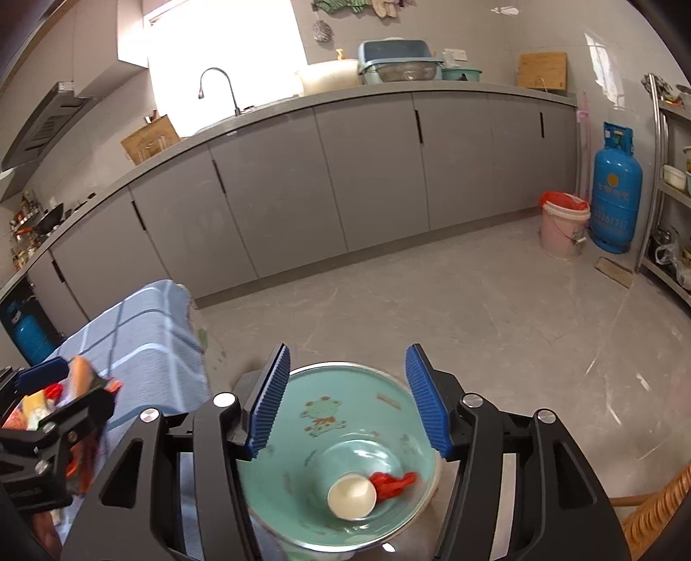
Which is farther away in this picture, the point at column 431, row 138 or the point at column 451, row 234?
point at column 451, row 234
What is the direct line distance between the point at column 451, row 234 and the point at column 251, row 382? Use centimetres. Number only.
133.4
does the point at column 291, row 145 sit further than 49cm away from the lens
Yes
Is the point at column 251, row 382 in excess of 20cm from the lens?
No
How far is the point at column 392, row 88 from where the picture was taken? Use centimetres. Number only.
82.6
